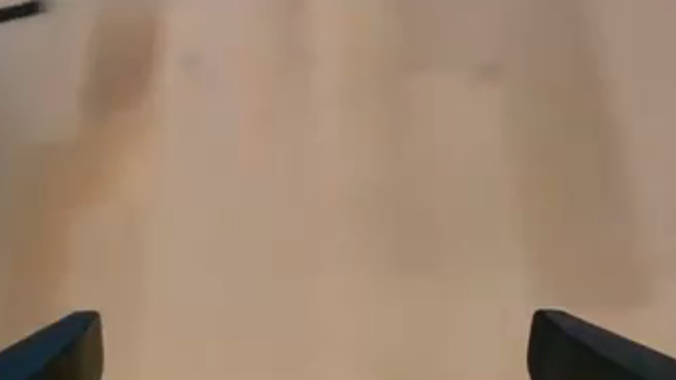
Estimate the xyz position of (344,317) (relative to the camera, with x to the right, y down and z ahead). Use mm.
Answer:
(2, 60, 309)

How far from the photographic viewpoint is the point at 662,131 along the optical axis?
0.320m

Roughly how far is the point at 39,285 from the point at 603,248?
28.1 centimetres

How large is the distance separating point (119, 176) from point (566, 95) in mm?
234

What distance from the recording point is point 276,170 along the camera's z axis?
13.58 inches

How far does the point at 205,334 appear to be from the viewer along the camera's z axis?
317mm

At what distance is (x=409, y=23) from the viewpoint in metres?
0.366

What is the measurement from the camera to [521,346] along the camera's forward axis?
0.959ft

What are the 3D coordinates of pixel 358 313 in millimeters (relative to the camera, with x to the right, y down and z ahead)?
(9, 58, 309)

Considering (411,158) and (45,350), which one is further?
(411,158)

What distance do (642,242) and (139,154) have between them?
0.252 meters

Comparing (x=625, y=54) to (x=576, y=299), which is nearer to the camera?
(x=576, y=299)

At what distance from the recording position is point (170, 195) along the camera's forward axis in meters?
0.350

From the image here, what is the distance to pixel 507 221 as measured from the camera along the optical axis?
0.315 metres

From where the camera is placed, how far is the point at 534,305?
0.298 meters

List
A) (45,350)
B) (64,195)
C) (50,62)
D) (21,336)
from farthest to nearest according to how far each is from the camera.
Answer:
(50,62), (64,195), (21,336), (45,350)

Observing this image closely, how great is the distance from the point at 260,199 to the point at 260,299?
0.173ft

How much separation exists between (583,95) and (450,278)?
0.109 meters

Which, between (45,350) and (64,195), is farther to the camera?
(64,195)

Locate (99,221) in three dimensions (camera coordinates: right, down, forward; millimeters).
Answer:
(-132, 17, 351)

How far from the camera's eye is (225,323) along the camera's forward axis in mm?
317

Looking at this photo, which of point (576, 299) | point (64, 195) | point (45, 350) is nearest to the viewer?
point (45, 350)

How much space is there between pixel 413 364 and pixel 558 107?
0.461 ft
